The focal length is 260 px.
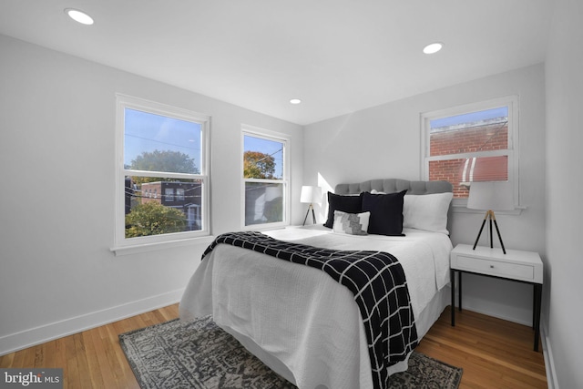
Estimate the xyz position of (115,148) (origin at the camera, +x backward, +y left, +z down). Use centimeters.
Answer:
(-257, 175, -46)

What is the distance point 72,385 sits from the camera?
1662 millimetres

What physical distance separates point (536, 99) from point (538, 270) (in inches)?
62.2

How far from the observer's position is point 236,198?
3.57 metres

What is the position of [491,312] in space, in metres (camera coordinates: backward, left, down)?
(-2.63, -2.03, 1.20)

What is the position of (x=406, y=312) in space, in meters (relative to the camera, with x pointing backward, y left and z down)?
(-1.58, -0.71, 0.73)

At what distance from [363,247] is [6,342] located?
2.88 metres

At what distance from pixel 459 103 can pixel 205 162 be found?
121 inches

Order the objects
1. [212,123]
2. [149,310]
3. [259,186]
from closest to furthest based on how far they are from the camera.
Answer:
[149,310], [212,123], [259,186]

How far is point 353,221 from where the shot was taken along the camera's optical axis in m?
2.70

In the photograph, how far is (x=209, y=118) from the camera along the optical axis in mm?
3316

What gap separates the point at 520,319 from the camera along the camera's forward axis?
2.48 m

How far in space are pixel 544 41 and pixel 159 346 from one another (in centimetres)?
396

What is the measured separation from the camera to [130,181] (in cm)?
275

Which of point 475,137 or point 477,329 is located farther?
point 475,137

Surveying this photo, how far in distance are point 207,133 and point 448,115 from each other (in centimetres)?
292

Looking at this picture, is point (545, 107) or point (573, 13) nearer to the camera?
point (573, 13)

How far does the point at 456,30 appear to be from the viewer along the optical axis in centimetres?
196

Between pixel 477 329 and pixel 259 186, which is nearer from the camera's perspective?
pixel 477 329

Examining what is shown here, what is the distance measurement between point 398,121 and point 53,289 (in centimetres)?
403

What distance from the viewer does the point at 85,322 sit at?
2371 millimetres

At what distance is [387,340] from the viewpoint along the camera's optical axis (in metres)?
1.44

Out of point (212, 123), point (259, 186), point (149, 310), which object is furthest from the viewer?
point (259, 186)
